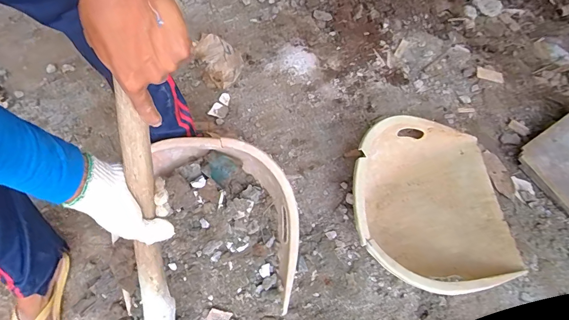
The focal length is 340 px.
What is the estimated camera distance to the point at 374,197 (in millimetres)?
899

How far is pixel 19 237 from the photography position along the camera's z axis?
666 millimetres

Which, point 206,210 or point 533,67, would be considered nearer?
point 206,210

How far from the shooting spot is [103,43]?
1.003ft

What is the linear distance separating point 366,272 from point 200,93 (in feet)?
2.23

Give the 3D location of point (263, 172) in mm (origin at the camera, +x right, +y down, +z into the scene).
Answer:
(-52, 29, 824)

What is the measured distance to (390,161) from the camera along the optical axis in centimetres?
92.3

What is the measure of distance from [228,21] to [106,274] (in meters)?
0.84

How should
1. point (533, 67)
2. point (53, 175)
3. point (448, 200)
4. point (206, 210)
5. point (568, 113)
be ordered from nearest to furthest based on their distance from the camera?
point (53, 175) → point (206, 210) → point (448, 200) → point (568, 113) → point (533, 67)

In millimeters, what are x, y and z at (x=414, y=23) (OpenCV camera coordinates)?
(440, -461, 1154)

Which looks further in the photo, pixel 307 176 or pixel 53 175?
pixel 307 176

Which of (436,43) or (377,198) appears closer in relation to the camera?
(377,198)

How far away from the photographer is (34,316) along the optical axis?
2.433ft

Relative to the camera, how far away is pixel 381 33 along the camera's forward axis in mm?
1133

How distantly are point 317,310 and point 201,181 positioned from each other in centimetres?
40.6

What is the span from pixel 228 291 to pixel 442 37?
3.474 feet

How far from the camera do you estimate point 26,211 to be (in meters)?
0.69

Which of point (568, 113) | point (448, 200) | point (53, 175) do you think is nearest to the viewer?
point (53, 175)

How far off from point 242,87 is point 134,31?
738mm

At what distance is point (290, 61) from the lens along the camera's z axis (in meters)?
1.05

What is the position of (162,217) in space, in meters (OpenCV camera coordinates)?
(-0.180, 0.085, 0.502)

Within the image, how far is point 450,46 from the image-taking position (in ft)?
3.77

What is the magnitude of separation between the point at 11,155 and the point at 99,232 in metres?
0.60
